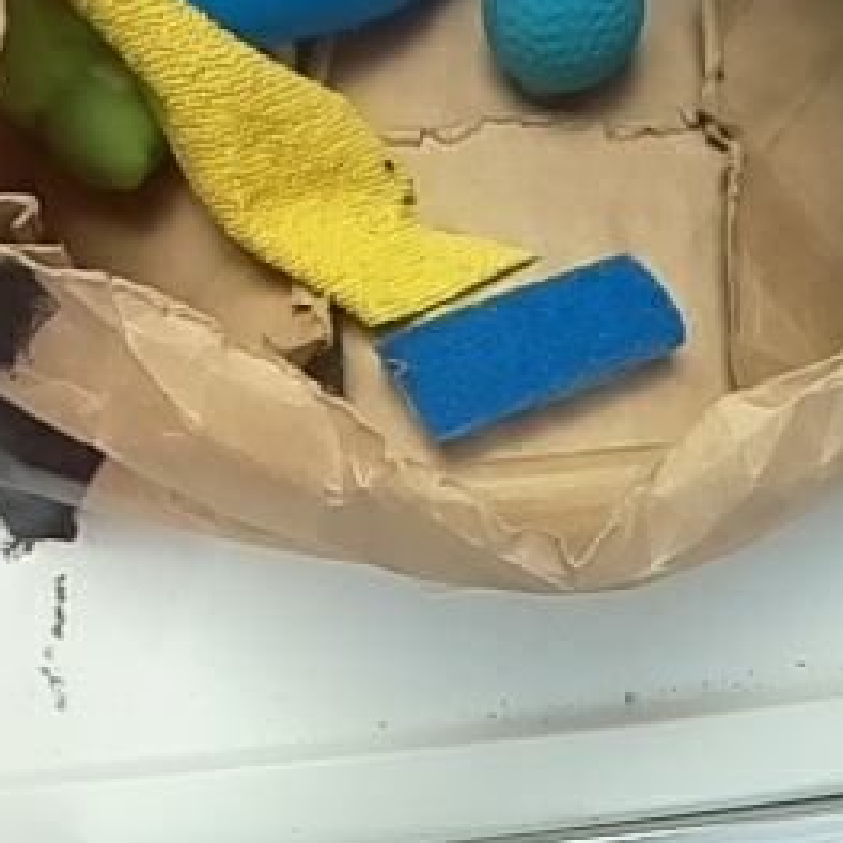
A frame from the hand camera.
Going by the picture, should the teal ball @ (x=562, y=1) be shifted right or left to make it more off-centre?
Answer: right
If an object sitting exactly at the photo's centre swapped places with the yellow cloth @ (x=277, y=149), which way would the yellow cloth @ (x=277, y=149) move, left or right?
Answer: right
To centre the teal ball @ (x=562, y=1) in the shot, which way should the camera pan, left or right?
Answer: right
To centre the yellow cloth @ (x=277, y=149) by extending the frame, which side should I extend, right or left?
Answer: left
